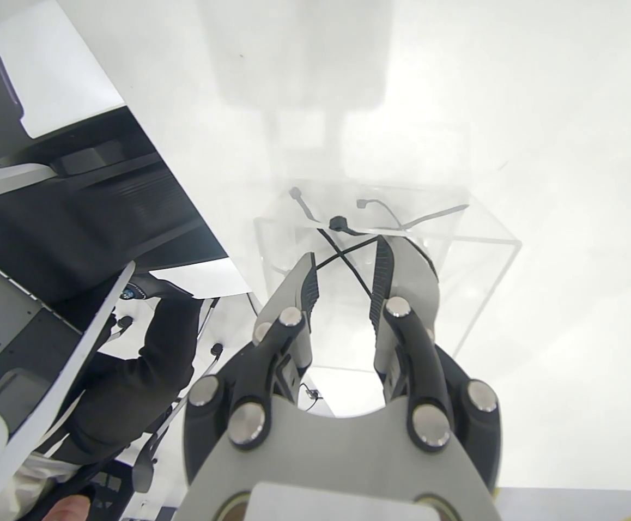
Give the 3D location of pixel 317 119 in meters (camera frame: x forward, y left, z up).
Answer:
(0.102, -0.002, 0.061)

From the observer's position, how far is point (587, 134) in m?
0.085

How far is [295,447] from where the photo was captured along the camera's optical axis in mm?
57

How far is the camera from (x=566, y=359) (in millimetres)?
163

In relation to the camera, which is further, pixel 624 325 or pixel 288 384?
pixel 624 325

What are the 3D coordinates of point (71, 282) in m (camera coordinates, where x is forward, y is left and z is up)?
(0.474, 0.415, -0.035)

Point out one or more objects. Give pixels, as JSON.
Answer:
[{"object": "clear box", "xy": [496, 243]}]

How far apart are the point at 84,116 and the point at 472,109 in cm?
58.7

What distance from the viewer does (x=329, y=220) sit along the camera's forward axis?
0.129m

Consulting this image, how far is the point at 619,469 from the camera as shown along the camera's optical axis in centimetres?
25.9

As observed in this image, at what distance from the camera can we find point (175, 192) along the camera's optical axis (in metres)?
0.529

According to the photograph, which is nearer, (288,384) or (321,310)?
(288,384)

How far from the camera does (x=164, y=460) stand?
2.481 metres

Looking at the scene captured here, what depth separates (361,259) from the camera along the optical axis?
0.462 feet

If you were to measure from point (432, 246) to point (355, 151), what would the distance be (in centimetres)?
6.6

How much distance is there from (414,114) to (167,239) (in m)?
0.586

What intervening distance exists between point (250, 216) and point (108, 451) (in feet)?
3.409

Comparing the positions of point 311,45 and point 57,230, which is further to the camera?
point 57,230
